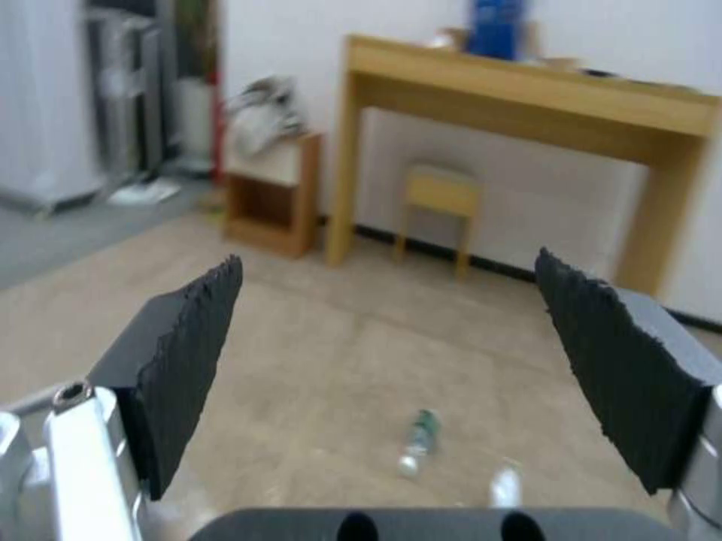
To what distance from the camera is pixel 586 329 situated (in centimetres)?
10.6

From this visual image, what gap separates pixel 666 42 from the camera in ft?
3.99

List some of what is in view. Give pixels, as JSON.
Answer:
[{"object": "small bottle", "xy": [420, 442]}]
